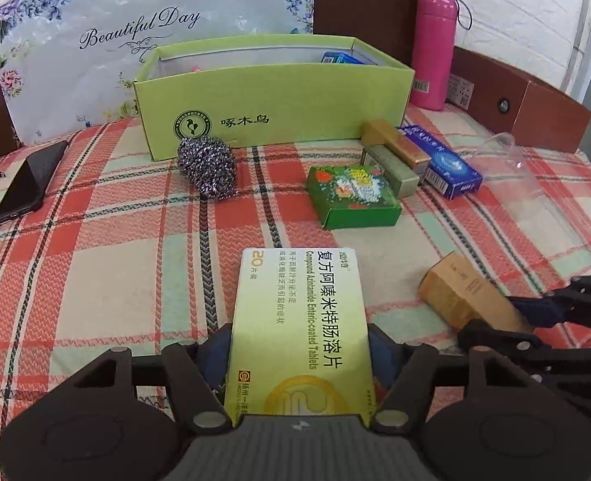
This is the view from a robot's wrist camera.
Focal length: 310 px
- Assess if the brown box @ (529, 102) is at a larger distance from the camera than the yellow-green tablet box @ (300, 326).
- Yes.
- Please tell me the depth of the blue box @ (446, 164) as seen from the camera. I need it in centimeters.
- 28 centimeters, roughly.
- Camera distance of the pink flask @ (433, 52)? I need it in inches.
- That's 14 inches.
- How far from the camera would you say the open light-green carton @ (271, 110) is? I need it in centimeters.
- Roughly 28 centimeters from the viewpoint.
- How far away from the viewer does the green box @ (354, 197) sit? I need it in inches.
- Close to 9 inches.
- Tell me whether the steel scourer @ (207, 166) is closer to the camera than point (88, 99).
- Yes.
